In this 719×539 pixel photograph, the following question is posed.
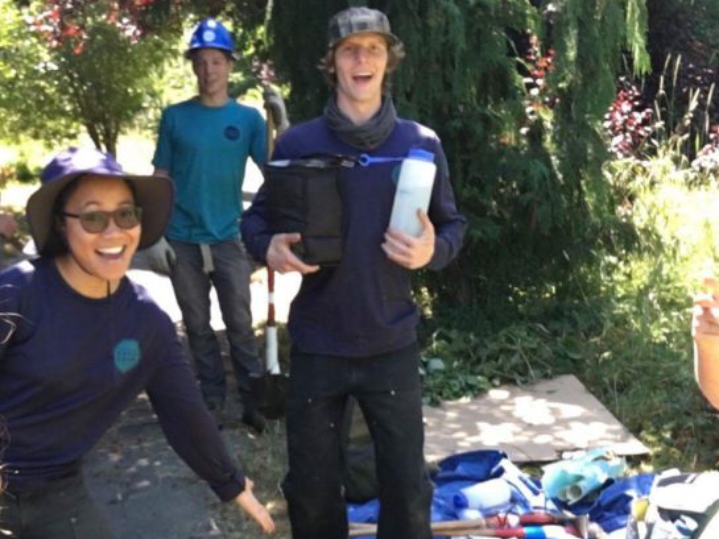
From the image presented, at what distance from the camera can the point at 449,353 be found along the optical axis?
7256mm

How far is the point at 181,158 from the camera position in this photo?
6.13 m

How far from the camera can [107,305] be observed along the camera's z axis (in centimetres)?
320

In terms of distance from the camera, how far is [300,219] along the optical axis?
4088mm

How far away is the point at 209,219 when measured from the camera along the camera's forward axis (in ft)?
19.9

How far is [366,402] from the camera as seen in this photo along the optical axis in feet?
13.8

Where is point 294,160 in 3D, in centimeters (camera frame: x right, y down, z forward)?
(-25, -41, 425)

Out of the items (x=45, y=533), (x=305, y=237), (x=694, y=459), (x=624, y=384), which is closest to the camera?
(x=45, y=533)

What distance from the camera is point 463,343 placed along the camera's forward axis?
7.33m

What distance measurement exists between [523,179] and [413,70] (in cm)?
113

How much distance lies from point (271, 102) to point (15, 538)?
13.7ft

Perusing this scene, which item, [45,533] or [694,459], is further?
[694,459]

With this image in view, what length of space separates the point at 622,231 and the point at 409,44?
7.05 ft

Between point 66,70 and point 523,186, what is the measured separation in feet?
22.7

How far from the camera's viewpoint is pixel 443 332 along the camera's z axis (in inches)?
295

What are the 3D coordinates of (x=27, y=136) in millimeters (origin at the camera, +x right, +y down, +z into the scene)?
(-4028, -1617, 13436)

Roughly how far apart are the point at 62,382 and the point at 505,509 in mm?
2661

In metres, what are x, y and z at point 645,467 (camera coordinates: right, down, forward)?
(1.45, 1.01, 5.80)

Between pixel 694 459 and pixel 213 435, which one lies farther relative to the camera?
pixel 694 459

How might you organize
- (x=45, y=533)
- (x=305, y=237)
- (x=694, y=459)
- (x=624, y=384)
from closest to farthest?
(x=45, y=533), (x=305, y=237), (x=694, y=459), (x=624, y=384)

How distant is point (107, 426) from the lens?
3.29 m

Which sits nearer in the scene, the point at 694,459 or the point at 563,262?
the point at 694,459

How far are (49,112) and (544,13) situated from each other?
24.6ft
